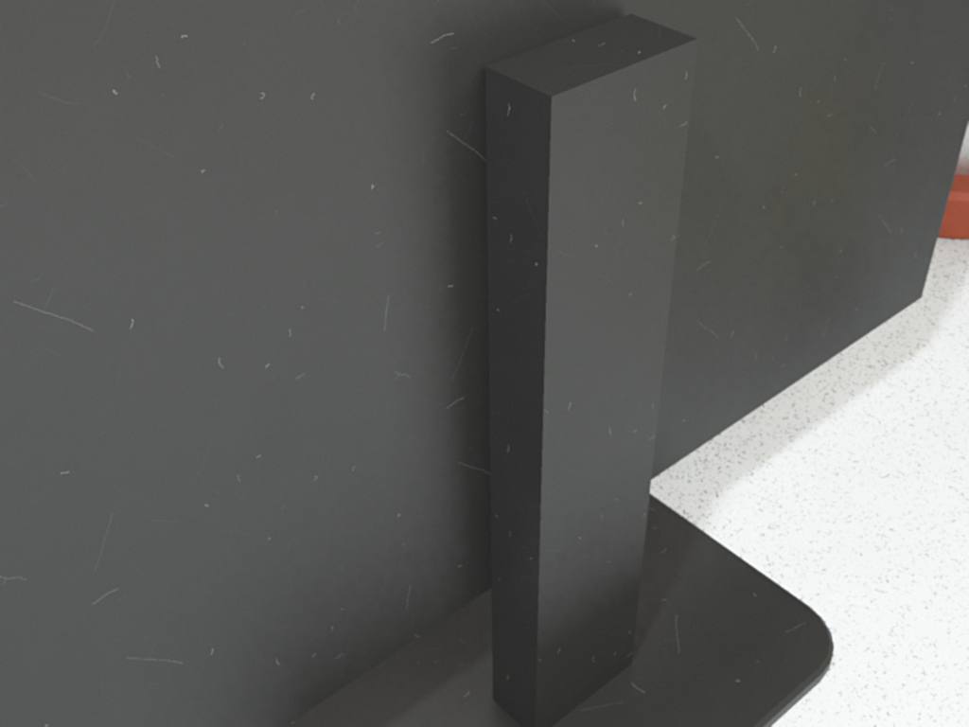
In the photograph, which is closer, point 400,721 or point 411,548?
point 411,548

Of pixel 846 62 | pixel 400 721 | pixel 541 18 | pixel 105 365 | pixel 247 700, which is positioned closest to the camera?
pixel 105 365

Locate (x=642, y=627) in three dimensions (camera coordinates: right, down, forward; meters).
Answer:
(0.068, 0.113, 0.494)

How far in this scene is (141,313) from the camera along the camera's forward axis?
0.874ft

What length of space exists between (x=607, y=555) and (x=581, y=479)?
0.050 meters

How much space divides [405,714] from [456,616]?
53 millimetres

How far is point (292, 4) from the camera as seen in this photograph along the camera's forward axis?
255 mm

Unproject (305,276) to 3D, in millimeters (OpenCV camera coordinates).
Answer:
(-46, -22, 295)

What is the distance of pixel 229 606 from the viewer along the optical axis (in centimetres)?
33.4

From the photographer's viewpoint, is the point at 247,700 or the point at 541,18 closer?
the point at 541,18

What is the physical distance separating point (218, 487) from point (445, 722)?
0.193 m

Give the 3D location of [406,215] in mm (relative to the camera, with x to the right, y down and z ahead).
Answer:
(-21, -40, 309)

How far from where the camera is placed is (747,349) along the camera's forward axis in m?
0.475

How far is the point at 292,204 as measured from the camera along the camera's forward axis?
28.1 centimetres

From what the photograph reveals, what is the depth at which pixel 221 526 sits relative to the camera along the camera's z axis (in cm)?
31.7

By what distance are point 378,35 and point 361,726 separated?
288mm

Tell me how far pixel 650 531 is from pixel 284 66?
13.26 inches

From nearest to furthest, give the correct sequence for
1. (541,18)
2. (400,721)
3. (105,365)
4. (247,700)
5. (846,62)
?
1. (105,365)
2. (541,18)
3. (247,700)
4. (846,62)
5. (400,721)

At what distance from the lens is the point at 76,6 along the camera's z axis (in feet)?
0.732

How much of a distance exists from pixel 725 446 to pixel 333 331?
0.338 m

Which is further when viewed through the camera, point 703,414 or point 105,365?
point 703,414

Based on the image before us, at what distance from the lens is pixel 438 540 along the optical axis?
39.0 cm

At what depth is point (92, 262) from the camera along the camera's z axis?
9.91 inches
